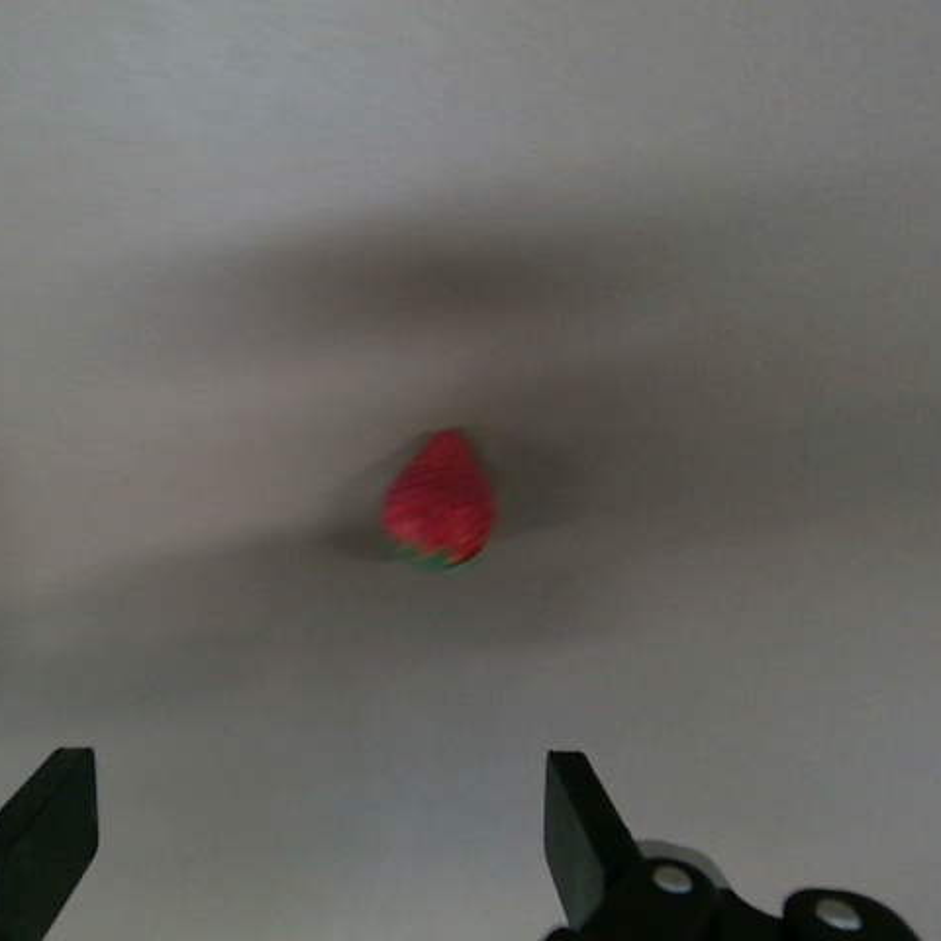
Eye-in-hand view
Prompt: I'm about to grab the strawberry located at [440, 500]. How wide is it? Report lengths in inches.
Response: The breadth of the strawberry located at [440, 500] is about 1.2 in.

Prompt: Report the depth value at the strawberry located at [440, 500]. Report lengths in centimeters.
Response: Looking through the camera, the strawberry located at [440, 500] is about 21.1 cm away.

